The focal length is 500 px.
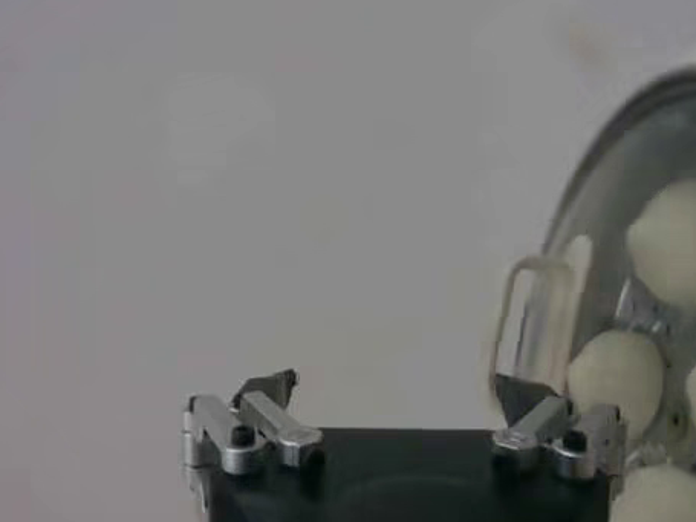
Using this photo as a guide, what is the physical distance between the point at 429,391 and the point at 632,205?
349mm

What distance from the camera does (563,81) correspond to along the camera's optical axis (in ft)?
1.950

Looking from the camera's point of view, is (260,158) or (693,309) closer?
(693,309)

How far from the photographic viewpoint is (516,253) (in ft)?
1.961

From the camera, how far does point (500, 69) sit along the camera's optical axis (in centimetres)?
60.3

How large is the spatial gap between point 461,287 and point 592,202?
0.908 feet

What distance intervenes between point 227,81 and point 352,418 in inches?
17.28

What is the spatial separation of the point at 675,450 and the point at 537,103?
1.411ft

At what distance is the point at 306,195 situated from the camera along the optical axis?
0.619 m

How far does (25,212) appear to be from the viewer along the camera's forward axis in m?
0.626

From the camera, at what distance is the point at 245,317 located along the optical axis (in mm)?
622

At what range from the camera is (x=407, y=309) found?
0.614 metres

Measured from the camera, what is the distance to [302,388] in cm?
61.6

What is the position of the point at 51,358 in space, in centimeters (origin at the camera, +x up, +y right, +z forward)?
(-11.8, -35.7, 62.4)

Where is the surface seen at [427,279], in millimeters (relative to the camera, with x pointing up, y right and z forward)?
(-22, 98, 614)

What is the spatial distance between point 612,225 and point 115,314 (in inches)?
21.82

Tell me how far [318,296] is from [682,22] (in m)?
0.559

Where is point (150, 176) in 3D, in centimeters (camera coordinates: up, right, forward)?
(10.3, -24.1, 62.7)

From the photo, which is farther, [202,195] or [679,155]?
[202,195]

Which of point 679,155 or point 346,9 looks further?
point 346,9

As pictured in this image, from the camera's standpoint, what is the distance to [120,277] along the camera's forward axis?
2.055ft
